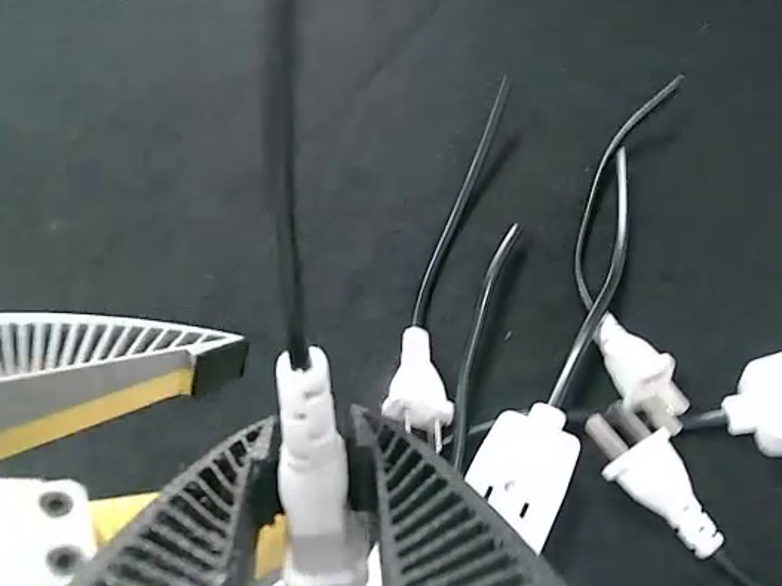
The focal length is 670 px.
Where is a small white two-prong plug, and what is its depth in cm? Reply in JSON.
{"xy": [650, 471], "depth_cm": 21.8}
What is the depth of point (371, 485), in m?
0.121
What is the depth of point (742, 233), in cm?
26.7
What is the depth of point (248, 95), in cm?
37.0
